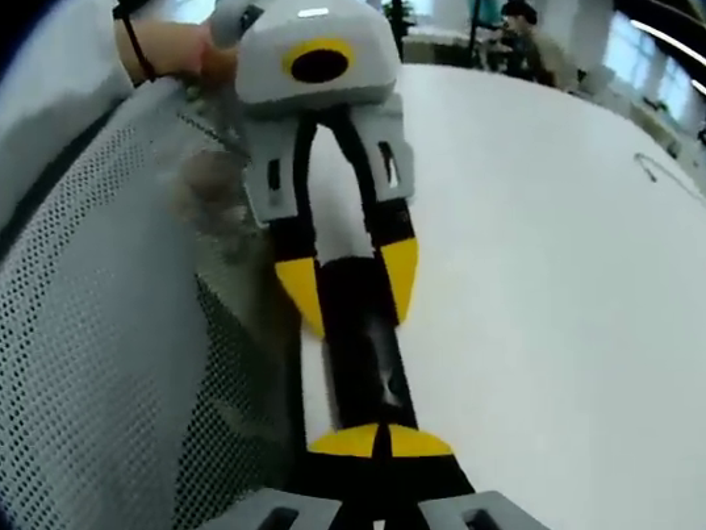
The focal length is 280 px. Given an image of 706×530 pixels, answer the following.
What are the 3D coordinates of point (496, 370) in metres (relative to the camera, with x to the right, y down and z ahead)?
(0.084, 0.061, 0.140)

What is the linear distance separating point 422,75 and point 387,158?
53.3 cm

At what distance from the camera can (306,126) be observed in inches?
5.58

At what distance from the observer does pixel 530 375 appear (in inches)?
5.29

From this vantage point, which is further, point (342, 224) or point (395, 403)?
point (342, 224)

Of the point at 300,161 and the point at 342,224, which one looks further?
the point at 342,224

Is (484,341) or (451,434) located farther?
(484,341)

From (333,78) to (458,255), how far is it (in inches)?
5.76

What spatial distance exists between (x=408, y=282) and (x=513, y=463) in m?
0.121

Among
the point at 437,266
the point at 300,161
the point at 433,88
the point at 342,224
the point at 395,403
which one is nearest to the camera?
the point at 395,403

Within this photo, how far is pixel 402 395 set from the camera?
123 mm

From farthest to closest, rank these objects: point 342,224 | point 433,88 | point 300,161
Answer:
point 433,88
point 342,224
point 300,161

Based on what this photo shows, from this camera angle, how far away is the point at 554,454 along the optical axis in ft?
0.333

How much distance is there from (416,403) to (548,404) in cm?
8.5

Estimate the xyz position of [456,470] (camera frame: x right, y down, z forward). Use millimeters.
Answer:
(29, 59, 61)

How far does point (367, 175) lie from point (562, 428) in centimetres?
18.8

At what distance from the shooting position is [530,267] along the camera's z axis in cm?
18.2

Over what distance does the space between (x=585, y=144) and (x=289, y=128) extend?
19.66 inches

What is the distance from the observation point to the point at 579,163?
11.07 inches

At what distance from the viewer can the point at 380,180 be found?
0.455 feet

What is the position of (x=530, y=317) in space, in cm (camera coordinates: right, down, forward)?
(11.9, 3.4, 15.8)

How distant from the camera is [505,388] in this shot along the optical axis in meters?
0.133

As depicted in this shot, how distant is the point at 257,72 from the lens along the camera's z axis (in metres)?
0.094
